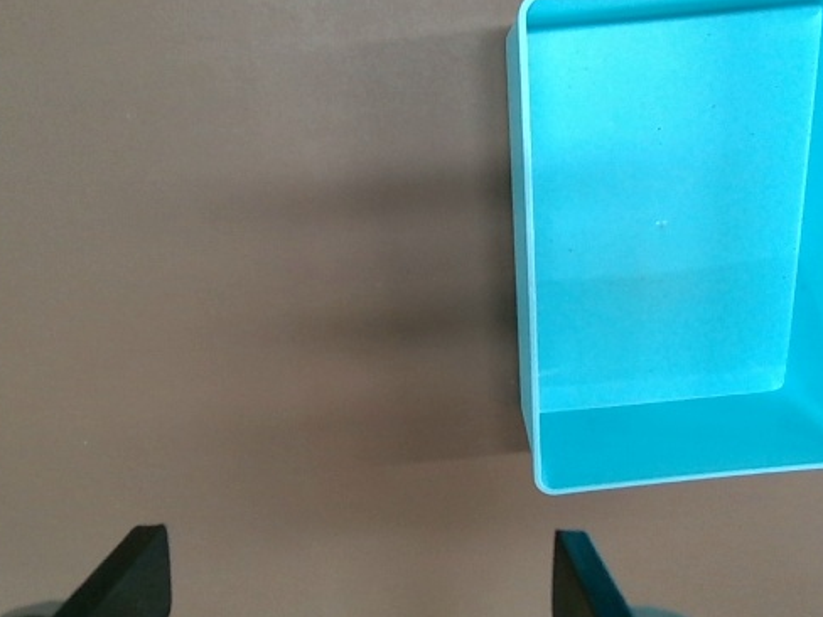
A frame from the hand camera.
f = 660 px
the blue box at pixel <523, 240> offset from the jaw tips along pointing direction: 11 inches
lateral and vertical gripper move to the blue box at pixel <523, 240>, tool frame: Right 3 inches; up 3 inches
